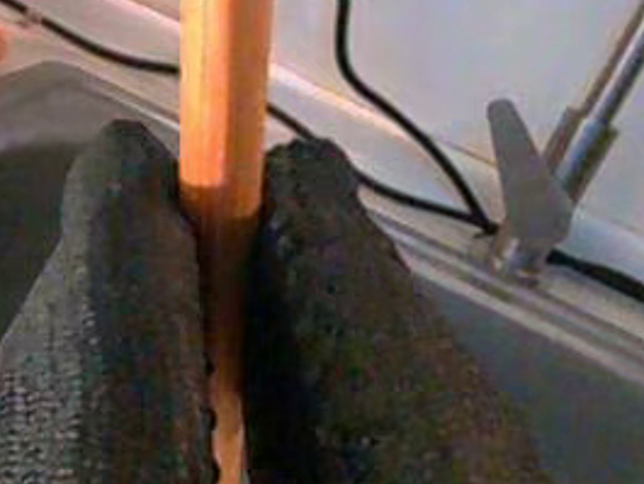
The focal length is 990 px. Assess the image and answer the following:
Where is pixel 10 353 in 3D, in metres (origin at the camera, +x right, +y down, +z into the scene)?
(-0.022, 0.008, 0.068)

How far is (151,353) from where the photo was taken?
6.6cm

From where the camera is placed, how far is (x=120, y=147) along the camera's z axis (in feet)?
0.286

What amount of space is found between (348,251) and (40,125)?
1.188 feet

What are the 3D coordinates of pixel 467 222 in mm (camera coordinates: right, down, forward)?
(75, -12, 547)

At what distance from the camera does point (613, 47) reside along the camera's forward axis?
21.07 inches

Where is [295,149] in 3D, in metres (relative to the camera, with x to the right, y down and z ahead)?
(-0.003, -0.009, 0.093)

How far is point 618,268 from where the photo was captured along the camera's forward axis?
567 mm

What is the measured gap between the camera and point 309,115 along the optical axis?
544 millimetres

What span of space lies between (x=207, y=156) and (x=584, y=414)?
0.433 meters

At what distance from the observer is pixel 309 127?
0.543m

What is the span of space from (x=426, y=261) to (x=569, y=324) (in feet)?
0.235

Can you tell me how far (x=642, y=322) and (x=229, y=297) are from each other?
0.491 m

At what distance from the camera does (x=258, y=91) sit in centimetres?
7.9

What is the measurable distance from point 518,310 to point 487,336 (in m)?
0.019

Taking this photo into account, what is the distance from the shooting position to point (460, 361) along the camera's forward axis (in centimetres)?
7.3

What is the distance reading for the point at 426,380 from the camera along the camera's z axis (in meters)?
0.070
